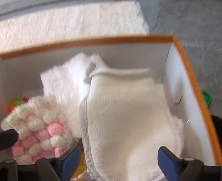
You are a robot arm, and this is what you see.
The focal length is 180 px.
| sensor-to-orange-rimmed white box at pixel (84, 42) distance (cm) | 26.8 |
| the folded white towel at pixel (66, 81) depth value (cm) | 25.2 |
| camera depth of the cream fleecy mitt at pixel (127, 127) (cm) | 21.7 |
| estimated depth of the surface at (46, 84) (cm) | 25.9 |
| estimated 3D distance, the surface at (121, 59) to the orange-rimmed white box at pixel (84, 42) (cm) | 6.8 |
